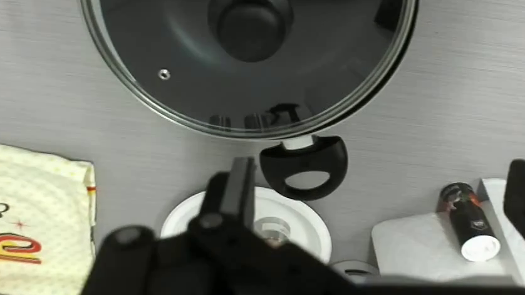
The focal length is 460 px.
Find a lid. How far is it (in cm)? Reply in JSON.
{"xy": [171, 21], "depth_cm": 43.6}
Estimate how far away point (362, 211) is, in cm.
61.7
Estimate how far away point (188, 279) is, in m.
0.11
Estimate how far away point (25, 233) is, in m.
0.61
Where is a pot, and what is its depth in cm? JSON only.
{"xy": [334, 163], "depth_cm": 41.1}
